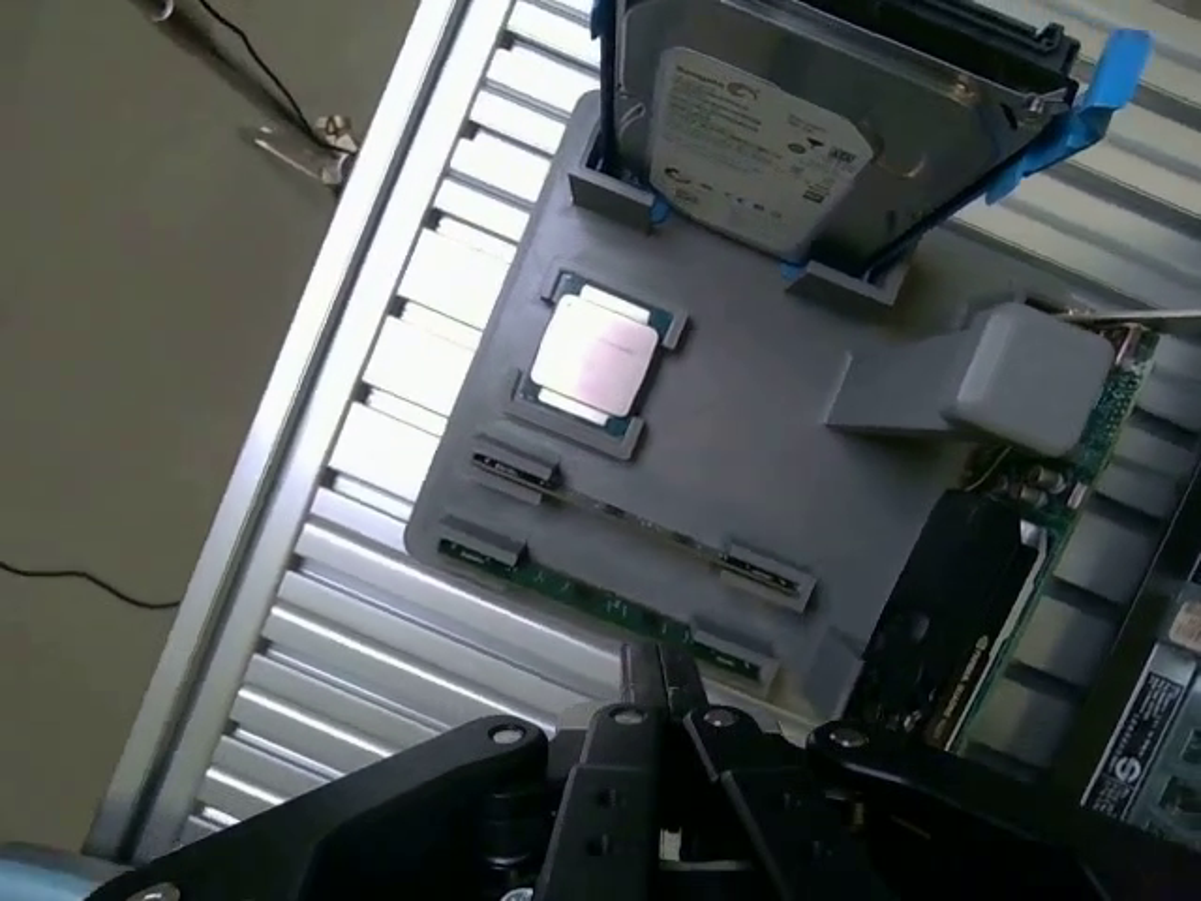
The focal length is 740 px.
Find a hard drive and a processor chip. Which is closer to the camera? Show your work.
Hard drive: pixel (819, 130), depth ≈ 18.9 cm
Processor chip: pixel (593, 357), depth ≈ 29.0 cm
Compare the depths: 18.9 < 29.0
Closer to the camera: hard drive
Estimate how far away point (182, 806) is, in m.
0.329
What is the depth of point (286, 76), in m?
1.186
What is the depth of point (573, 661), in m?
0.320
